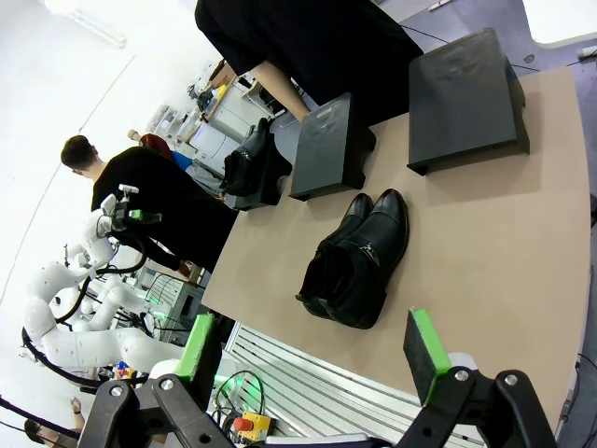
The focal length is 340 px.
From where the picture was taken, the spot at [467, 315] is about 0.4 m away.
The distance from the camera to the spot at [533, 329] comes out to 0.3 m.
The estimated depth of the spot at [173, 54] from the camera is 4.3 m.
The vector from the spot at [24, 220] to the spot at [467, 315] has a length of 5.4 m.
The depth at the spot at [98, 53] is 4.1 m.
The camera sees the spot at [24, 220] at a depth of 3.8 m.
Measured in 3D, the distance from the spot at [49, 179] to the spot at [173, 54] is 2.6 m.
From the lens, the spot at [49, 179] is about 4.0 m away.
